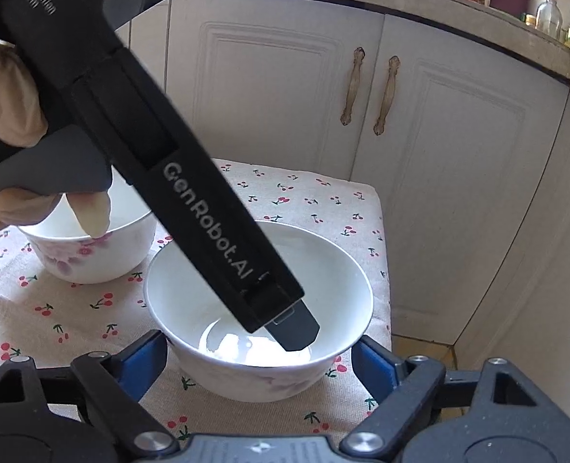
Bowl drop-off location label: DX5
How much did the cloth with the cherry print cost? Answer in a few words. Can't tell from the photo.
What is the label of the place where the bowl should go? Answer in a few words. DX5
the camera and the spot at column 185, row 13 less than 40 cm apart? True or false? false
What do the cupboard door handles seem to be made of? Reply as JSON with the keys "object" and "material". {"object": "cupboard door handles", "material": "metal"}
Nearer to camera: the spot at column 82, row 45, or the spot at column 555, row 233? Of the spot at column 82, row 45 and the spot at column 555, row 233, nearest the camera position is the spot at column 82, row 45.
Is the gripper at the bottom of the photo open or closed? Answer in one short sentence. The gripper is open, with its jaws spread to either side of a bowl.
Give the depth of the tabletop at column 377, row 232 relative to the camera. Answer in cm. Looking through the camera, the tabletop at column 377, row 232 is about 32.5 cm away.
